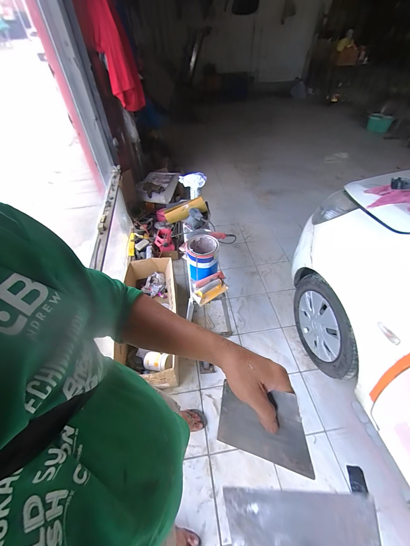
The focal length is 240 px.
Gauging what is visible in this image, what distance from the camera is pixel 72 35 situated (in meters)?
1.448

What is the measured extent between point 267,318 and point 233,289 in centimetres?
33.8

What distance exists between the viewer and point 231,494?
0.846 ft

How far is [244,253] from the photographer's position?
217.7 cm

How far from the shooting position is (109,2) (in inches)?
59.85

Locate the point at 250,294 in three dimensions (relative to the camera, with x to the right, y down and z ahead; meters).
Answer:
(0.356, 0.167, 1.833)

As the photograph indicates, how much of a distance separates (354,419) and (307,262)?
2.859ft

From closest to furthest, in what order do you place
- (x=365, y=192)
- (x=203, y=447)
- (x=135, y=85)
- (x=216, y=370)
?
(x=365, y=192), (x=203, y=447), (x=216, y=370), (x=135, y=85)

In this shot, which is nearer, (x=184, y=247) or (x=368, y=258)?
(x=368, y=258)

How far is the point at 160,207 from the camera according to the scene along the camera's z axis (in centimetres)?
234.1

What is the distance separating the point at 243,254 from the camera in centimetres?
216.9

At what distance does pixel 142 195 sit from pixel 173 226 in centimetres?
47.5

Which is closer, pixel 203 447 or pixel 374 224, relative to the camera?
pixel 374 224

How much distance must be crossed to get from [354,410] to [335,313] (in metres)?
0.586

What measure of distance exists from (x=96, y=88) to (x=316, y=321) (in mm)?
2205

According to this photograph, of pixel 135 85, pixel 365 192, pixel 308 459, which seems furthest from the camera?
pixel 135 85

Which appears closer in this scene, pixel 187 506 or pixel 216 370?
pixel 187 506

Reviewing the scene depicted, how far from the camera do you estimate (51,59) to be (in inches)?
48.47

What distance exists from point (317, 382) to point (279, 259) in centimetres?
104.1

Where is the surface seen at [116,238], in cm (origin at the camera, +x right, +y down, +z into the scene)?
(-77.4, -30.6, 207.2)

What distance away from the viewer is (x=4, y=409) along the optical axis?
0.162 m

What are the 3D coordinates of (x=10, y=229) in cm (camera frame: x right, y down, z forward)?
(-18.3, -4.1, 22.2)

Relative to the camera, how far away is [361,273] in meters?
1.008
